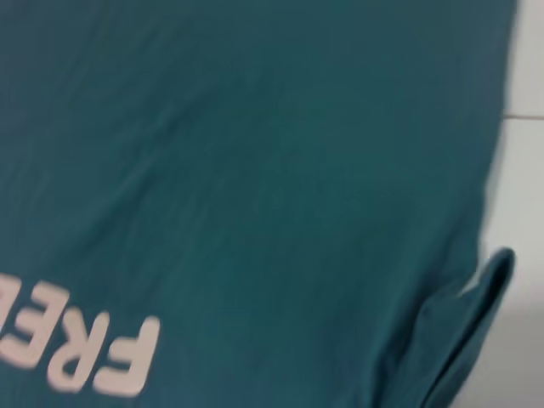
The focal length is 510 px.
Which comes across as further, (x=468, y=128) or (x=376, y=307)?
(x=468, y=128)

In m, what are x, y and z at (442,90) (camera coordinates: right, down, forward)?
(0.115, -0.081, 0.361)

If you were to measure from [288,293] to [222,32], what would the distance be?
246mm

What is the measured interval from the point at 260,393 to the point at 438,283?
4.69 inches

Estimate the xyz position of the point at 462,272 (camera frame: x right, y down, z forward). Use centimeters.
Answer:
(10.7, 3.8, 29.7)

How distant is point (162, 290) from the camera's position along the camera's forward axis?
33.8 centimetres

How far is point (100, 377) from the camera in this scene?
32.0cm

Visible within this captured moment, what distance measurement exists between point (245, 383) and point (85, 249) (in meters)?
0.155

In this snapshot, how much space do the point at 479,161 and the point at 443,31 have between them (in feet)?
0.390

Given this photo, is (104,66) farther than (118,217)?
Yes

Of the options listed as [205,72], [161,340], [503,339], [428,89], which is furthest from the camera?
[205,72]

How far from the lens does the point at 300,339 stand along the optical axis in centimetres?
30.1

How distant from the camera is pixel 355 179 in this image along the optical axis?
34.3 cm

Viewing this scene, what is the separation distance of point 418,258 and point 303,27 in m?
0.222

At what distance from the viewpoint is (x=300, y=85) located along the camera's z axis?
395mm

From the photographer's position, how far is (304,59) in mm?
407

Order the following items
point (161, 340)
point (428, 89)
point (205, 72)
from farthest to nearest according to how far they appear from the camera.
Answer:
1. point (205, 72)
2. point (428, 89)
3. point (161, 340)

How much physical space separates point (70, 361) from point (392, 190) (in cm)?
23.3

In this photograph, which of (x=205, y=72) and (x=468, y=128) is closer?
(x=468, y=128)

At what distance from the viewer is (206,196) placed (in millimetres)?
365

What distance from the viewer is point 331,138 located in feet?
1.194

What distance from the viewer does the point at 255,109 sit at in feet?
1.292

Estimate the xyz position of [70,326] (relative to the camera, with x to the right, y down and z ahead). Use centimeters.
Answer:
(-13.6, 7.9, 34.2)
